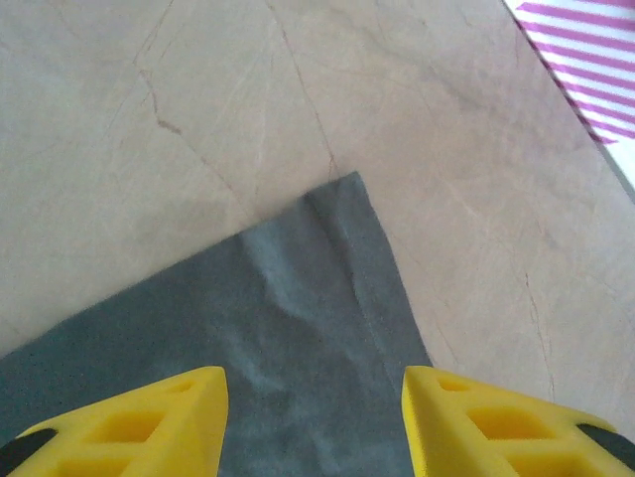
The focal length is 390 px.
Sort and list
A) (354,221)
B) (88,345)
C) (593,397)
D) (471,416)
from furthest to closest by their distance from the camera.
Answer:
(593,397) → (354,221) → (88,345) → (471,416)

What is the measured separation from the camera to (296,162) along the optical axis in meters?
0.154

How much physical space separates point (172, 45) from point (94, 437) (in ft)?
0.420

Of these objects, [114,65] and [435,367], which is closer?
[114,65]

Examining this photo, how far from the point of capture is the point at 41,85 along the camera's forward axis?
0.417 ft

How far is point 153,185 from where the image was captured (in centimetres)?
13.8

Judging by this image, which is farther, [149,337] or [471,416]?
[149,337]

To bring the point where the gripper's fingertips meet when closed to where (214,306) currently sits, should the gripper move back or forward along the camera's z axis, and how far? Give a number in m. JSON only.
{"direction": "forward", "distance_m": 0.052}

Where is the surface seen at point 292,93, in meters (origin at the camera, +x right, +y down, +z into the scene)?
(-0.008, -0.057, 0.153)

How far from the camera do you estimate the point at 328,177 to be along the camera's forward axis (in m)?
0.158

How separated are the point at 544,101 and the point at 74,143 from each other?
8.19 inches

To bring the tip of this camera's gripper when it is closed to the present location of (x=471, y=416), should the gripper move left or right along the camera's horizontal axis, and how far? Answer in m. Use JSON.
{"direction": "right", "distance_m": 0.027}

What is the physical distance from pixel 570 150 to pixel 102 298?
0.224m

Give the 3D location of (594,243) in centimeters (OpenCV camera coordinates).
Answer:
(15.0, 0.2, 20.5)

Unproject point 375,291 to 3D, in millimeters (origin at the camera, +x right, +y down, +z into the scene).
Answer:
(27, 22, 165)

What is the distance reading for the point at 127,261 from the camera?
0.447 ft

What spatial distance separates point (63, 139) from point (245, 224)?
0.067m

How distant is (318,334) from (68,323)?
0.295 feet

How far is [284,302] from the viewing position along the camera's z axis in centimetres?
15.3

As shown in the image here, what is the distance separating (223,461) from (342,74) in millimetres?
160

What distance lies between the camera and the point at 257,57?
148 mm

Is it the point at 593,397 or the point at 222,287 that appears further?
the point at 593,397

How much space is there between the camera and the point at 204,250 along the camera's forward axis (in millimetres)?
144

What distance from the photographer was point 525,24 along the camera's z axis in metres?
0.184

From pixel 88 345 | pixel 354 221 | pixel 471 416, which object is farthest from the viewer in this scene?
pixel 354 221

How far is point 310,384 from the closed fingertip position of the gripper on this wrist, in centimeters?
6.9

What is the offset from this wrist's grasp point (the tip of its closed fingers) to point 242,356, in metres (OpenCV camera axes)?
(-0.027, 0.009, 0.056)
